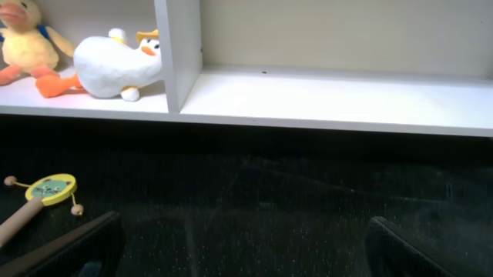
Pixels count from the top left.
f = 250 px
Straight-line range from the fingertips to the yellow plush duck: 43.3 centimetres.
